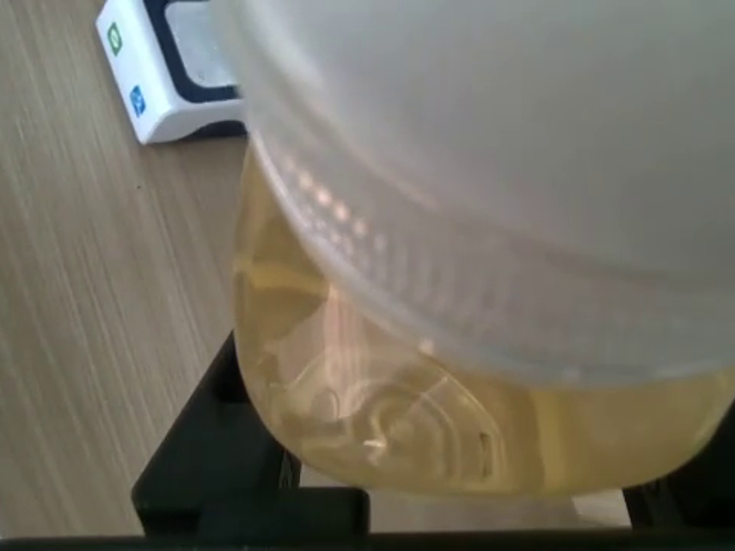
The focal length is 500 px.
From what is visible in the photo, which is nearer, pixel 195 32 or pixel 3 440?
pixel 3 440

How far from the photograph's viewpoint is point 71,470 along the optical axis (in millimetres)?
315

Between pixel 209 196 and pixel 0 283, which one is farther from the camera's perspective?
pixel 209 196

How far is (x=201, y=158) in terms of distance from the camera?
40.7 centimetres

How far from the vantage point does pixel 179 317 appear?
0.373 metres

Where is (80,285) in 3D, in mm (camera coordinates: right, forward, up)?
(-188, 338, -7)

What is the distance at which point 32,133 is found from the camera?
0.339 meters

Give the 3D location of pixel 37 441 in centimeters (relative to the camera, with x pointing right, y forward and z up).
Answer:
(-19.7, 30.9, -10.0)

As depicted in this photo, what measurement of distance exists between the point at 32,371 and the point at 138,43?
0.224m

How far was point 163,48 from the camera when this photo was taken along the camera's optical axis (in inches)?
13.53

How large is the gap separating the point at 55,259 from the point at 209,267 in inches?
3.92

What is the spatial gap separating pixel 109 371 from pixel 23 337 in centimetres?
5.2

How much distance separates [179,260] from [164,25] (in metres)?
0.164

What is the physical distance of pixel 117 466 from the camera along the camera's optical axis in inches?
13.01

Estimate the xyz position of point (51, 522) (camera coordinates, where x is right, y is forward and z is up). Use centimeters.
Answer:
(-18.7, 30.5, -14.7)

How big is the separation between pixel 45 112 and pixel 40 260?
10.3 centimetres

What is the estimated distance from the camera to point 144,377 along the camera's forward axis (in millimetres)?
350

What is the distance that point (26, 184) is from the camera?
1.089 ft

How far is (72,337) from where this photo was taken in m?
0.330

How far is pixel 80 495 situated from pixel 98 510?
0.015 metres
